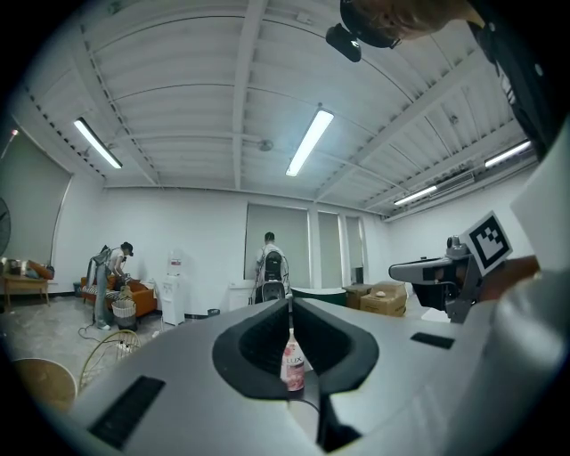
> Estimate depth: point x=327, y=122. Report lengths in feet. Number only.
3.8
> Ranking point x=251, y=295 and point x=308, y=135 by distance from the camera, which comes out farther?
point x=251, y=295
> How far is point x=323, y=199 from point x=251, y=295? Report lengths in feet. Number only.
8.8
